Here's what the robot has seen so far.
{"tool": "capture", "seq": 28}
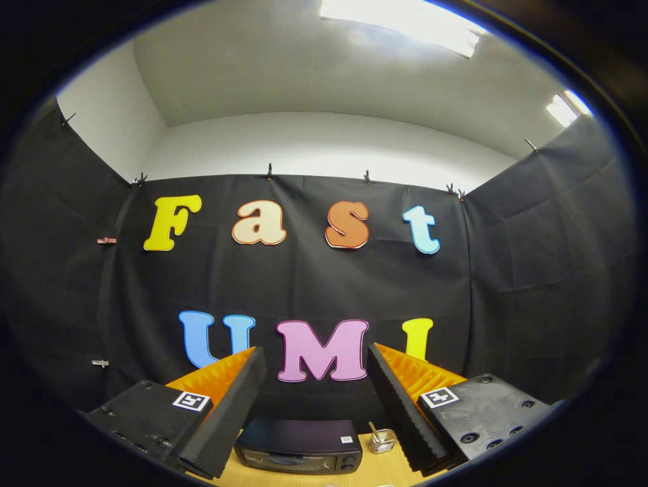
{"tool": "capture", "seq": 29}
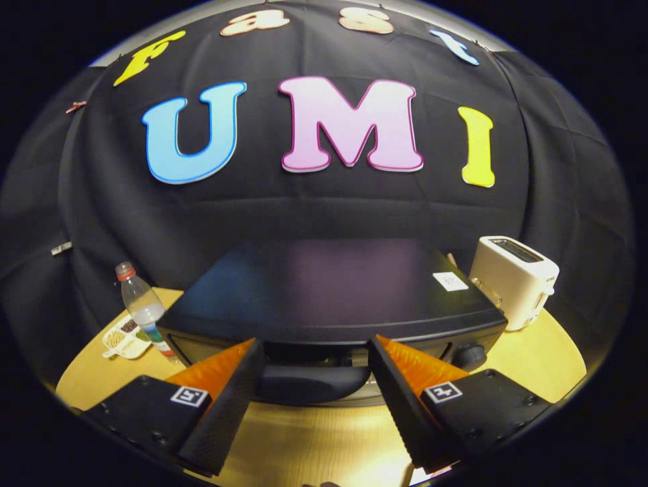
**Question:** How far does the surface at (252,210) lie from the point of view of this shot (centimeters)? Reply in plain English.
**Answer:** The surface at (252,210) has a depth from the camera of 51 cm.

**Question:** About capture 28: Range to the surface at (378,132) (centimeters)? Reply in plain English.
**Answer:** The camera is separated from the surface at (378,132) by 151 cm.

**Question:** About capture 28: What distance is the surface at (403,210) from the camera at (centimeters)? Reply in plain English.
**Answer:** Seen from the camera, the surface at (403,210) lies at a depth of 92 cm.

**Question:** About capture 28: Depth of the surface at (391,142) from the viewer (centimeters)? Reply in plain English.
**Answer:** The photo places the surface at (391,142) at a depth of 148 cm.

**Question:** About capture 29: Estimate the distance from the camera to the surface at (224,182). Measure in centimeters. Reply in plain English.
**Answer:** The camera depth at the surface at (224,182) is 47 cm.

